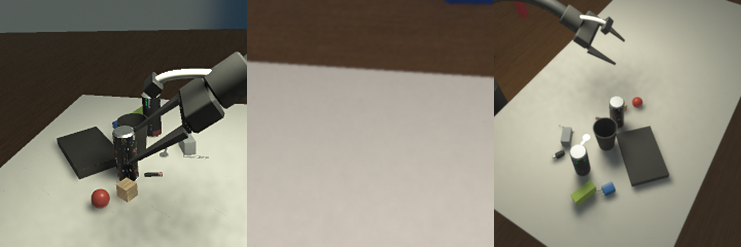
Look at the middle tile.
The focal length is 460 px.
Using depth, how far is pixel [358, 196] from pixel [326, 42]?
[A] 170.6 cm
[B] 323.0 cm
[A] 170.6 cm
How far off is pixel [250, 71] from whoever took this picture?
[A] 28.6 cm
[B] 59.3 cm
[B] 59.3 cm
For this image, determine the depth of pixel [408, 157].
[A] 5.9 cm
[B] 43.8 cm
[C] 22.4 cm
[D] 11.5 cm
[B] 43.8 cm
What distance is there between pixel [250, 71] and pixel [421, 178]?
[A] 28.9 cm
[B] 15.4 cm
[A] 28.9 cm
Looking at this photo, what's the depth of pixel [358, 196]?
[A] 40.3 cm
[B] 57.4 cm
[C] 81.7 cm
[A] 40.3 cm
